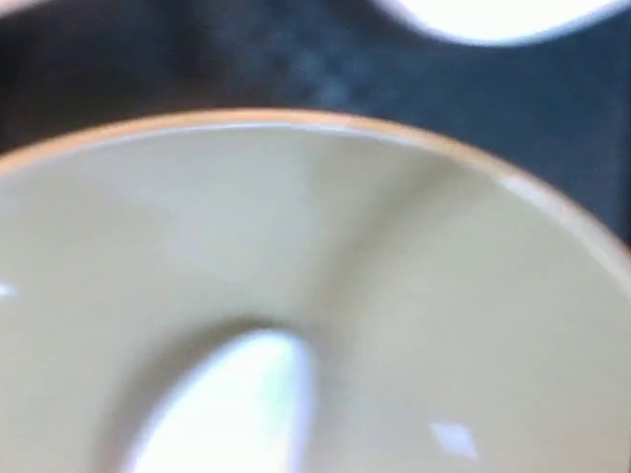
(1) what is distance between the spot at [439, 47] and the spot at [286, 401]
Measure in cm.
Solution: 11.6 centimetres or so.
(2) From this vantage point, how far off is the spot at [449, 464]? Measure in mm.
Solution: Close to 268 millimetres.
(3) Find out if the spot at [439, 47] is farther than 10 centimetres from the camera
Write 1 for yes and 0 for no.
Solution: 1
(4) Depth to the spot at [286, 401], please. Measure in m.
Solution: Estimated at 0.263 metres.
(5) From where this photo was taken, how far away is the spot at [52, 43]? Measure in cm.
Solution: 23.0 centimetres.
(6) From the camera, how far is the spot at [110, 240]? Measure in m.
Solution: Depth: 0.302 metres.
